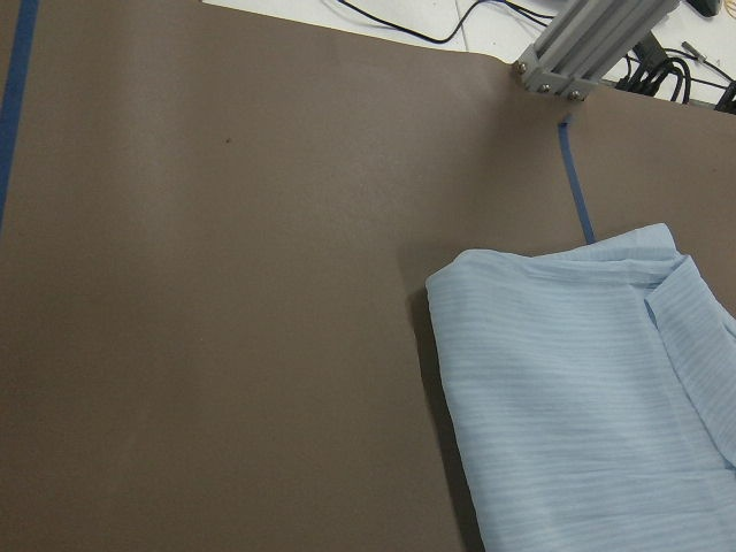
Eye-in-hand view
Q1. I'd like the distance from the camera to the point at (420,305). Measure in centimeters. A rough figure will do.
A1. 34 centimeters.

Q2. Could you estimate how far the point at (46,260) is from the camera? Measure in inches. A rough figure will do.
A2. 11 inches.

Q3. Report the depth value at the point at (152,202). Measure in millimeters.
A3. 304 millimeters.

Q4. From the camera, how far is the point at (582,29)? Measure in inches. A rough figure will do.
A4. 16 inches.

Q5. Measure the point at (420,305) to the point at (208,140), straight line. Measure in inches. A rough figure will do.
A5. 7 inches.

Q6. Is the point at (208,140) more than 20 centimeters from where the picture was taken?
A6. Yes.

